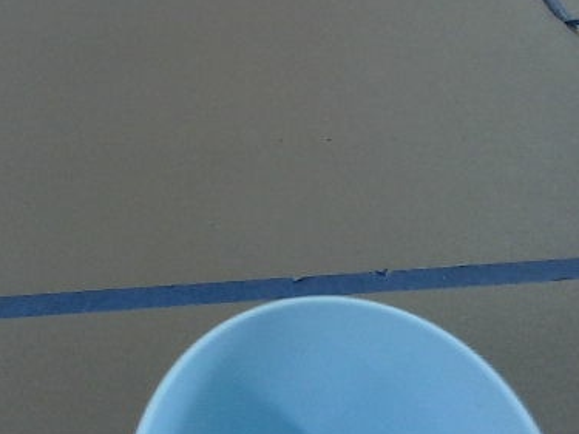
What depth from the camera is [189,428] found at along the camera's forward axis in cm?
16.4

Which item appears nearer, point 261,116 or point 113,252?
point 113,252

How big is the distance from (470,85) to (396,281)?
13.2cm

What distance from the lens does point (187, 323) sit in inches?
9.73

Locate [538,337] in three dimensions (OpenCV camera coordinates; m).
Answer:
(0.085, 0.041, 0.247)

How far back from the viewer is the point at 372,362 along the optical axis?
0.17 m

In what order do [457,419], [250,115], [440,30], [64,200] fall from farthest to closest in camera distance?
[440,30] → [250,115] → [64,200] → [457,419]

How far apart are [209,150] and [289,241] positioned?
6.3 cm

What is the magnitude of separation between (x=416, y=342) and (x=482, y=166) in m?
0.16

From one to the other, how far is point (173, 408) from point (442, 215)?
0.16 m

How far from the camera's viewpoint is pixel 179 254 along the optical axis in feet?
0.88

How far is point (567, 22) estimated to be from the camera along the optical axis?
1.280 feet

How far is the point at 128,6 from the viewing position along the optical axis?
15.49 inches

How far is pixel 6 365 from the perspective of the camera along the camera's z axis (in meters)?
0.23

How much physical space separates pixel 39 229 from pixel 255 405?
14.1cm

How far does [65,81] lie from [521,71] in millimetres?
223

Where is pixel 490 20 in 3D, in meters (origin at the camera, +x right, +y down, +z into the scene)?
(0.109, -0.106, 0.392)

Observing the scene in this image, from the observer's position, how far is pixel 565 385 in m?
0.23

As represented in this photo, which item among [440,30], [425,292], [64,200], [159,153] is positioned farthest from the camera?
[440,30]

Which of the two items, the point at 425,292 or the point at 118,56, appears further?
the point at 118,56

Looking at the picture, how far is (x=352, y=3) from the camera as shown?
1.318 ft

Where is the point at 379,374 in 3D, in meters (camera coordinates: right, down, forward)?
(0.021, 0.037, 0.172)

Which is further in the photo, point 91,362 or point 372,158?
point 372,158
